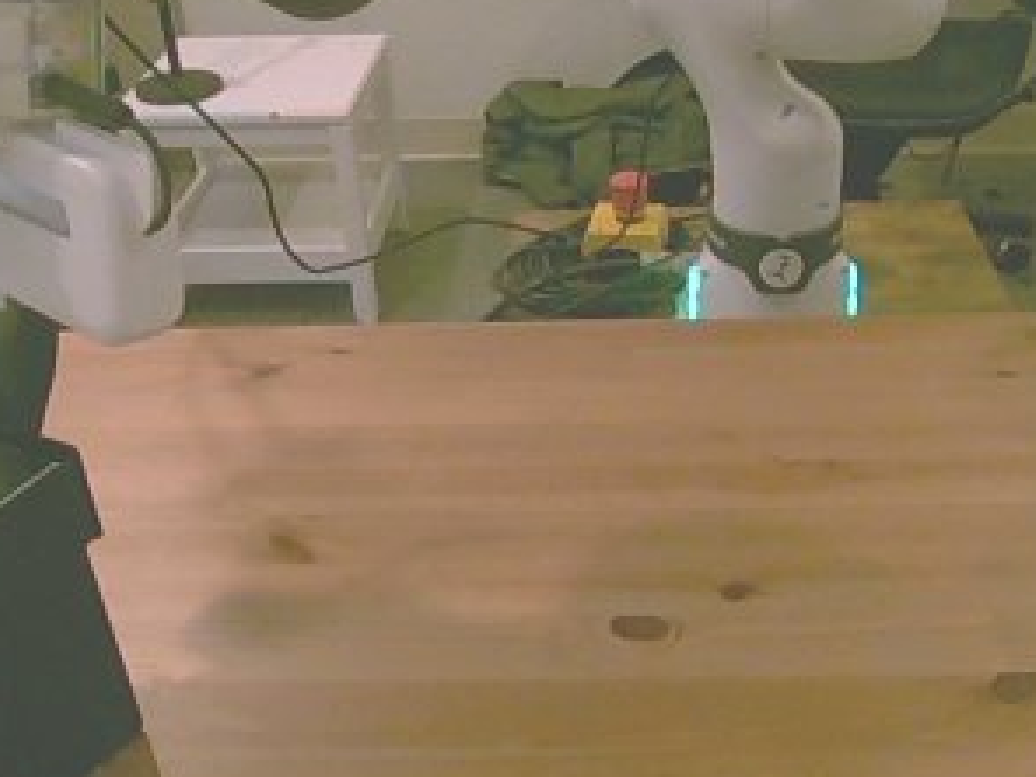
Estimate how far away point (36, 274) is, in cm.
54.7
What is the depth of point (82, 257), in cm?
52.8
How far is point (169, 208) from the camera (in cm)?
53.5
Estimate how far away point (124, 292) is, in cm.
52.7
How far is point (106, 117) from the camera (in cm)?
51.6
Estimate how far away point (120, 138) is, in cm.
51.8
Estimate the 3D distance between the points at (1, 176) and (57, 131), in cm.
3.7
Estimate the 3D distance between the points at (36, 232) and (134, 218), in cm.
4.8
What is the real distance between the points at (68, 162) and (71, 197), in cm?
1.3
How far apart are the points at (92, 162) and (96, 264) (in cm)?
3.9
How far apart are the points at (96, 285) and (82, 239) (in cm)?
1.8
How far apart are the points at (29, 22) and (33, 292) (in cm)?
10.5
